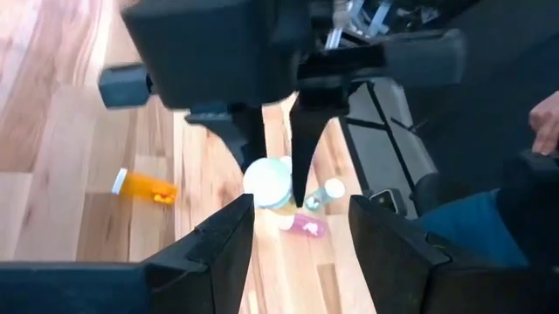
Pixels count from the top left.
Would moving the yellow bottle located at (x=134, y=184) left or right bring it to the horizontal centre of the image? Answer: Right.
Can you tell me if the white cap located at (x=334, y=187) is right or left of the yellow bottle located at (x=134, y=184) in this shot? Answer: Right.
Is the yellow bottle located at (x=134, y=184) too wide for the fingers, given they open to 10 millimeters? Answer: Yes.
